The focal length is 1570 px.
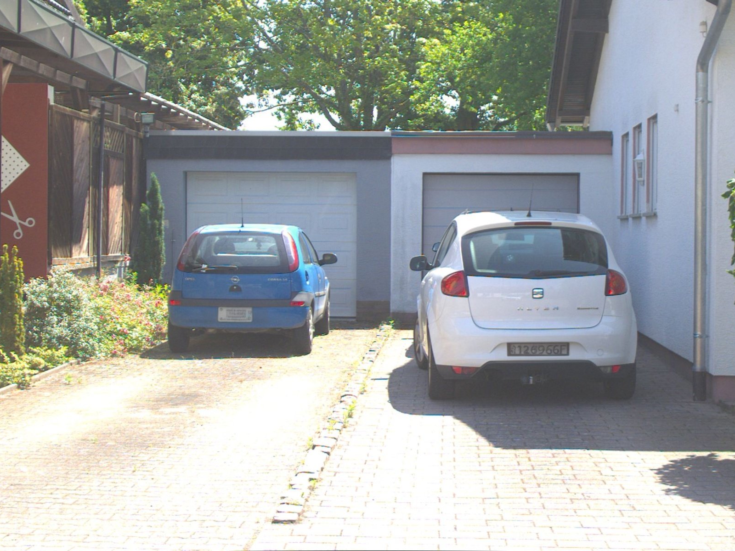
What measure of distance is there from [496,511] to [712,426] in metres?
3.93

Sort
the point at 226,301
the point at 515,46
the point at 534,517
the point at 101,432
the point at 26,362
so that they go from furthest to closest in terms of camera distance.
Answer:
the point at 515,46
the point at 226,301
the point at 26,362
the point at 101,432
the point at 534,517

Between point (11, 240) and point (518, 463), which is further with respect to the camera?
point (11, 240)

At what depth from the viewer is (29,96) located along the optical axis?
56.8 feet

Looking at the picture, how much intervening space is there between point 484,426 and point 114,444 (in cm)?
280

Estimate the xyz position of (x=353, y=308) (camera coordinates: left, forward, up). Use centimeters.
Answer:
(21, 2268, -47)

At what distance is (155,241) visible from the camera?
70.2 ft

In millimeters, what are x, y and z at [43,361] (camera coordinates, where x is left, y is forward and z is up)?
(3225, 15640, -847)

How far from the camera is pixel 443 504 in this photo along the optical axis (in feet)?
29.1

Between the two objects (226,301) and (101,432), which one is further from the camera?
(226,301)

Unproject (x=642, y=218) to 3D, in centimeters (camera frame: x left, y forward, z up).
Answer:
(-344, 1970, 71)

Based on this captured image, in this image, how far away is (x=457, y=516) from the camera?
8541 mm

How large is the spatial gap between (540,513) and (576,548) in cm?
93

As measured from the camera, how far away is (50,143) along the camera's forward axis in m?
17.3

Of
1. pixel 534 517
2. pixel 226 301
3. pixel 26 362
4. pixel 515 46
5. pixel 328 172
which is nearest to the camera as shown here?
pixel 534 517

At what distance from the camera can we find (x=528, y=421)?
1216 cm

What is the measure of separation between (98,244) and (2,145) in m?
3.42

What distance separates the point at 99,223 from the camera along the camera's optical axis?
1897 centimetres

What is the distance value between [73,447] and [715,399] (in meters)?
5.40

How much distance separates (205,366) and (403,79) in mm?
34512

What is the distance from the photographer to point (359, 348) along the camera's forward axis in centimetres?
1859

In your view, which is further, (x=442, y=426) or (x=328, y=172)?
(x=328, y=172)

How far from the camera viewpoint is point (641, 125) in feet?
64.9
